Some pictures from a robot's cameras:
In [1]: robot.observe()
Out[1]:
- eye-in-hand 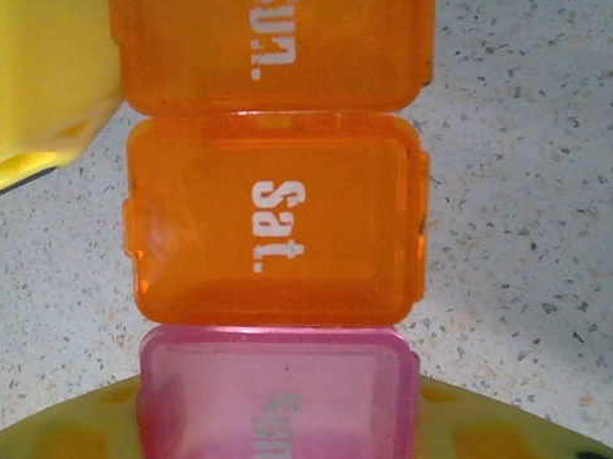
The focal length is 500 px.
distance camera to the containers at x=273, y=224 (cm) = 6.6
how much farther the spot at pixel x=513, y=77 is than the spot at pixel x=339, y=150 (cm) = 12.5
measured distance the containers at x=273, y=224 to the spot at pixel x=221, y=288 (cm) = 1.1
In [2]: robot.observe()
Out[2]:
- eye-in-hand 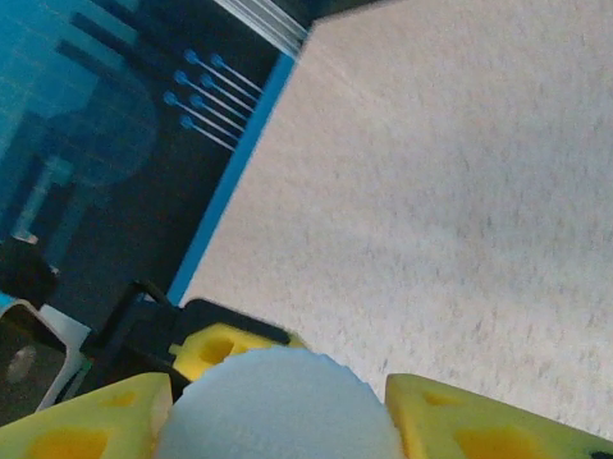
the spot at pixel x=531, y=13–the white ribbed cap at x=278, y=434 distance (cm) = 49.1
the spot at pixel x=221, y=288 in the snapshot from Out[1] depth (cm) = 6.8
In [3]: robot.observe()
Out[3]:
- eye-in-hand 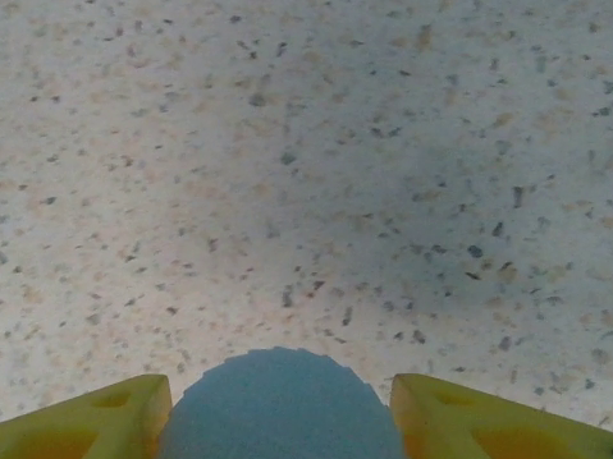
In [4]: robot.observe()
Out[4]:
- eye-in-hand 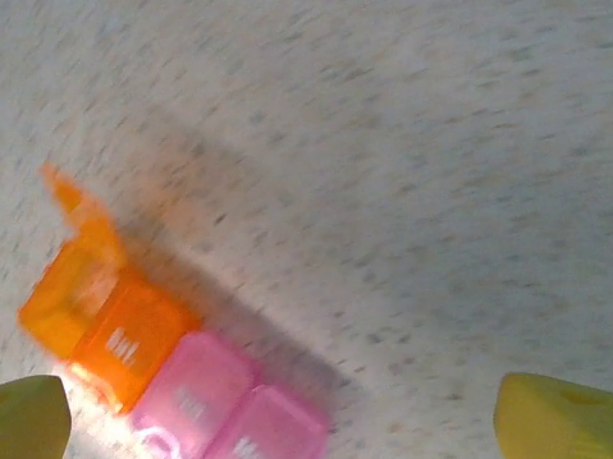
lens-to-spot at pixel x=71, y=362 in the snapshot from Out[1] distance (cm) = 25.3
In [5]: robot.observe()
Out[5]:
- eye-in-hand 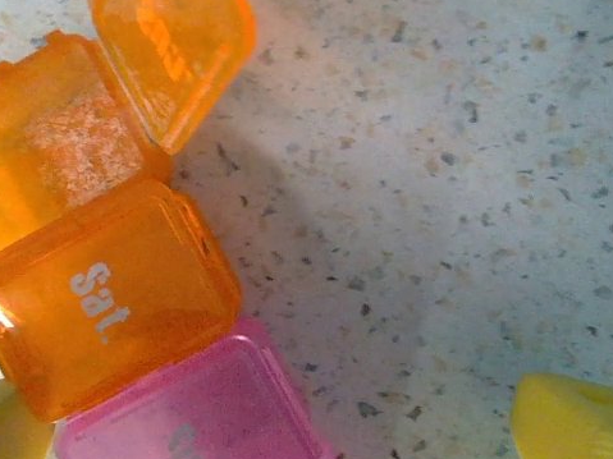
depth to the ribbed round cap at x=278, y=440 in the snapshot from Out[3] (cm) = 7.4
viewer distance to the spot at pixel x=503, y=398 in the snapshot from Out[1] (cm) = 17.4
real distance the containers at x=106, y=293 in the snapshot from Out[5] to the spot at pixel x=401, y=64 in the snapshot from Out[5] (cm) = 7.2
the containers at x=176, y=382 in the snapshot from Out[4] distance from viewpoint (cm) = 16.3
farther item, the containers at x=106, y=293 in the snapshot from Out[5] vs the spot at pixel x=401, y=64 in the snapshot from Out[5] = spot at pixel x=401, y=64 in the snapshot from Out[5]
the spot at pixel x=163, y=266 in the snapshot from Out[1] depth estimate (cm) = 6.9
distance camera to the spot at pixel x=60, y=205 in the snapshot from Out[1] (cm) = 27.7
